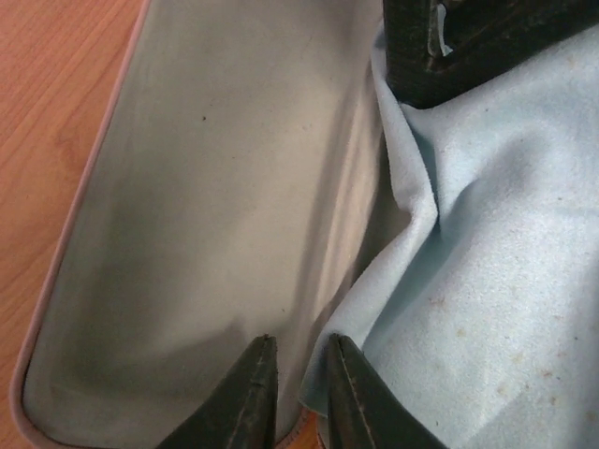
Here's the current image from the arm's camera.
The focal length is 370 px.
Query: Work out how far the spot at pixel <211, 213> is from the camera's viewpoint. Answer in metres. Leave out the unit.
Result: 0.112
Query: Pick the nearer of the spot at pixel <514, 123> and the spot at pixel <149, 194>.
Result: spot at pixel <514, 123>
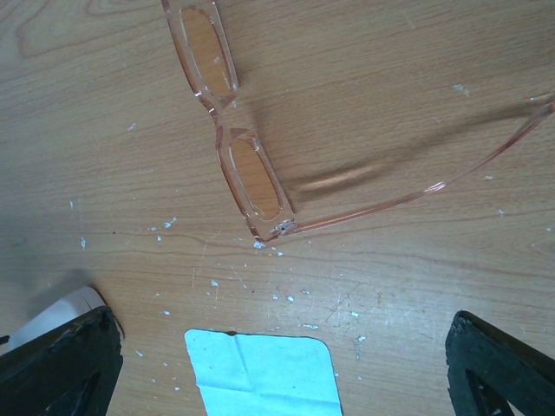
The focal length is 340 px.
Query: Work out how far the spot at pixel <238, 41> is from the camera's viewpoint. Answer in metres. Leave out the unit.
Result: 0.205
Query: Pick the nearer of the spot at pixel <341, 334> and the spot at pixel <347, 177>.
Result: spot at pixel <347, 177>
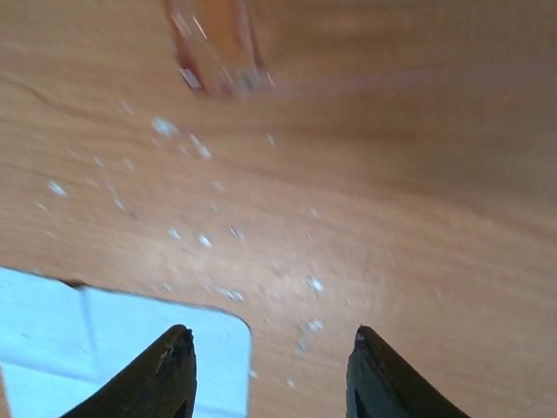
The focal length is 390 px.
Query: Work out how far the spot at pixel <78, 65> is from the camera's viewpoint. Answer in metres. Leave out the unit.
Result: 0.132
